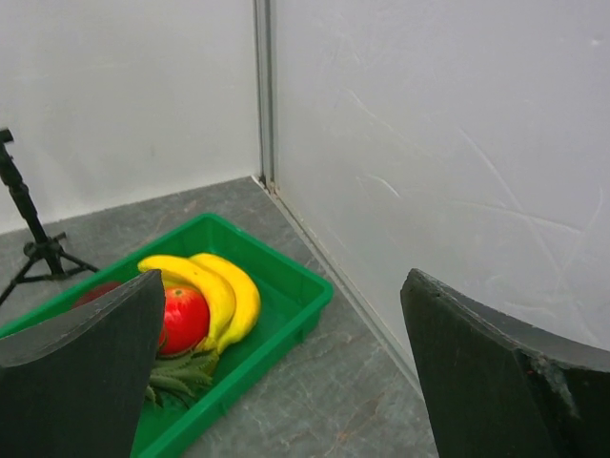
1. Find the depth of pixel (597, 57). Give it in centimeters.
25.7
2. Find the depth of pixel (564, 165). Give it in centimeters.
29.2
3. Find the depth of pixel (408, 266). Give it in centimeters.
49.2
4. Find the depth of pixel (577, 316). Give it in centimeters.
31.2
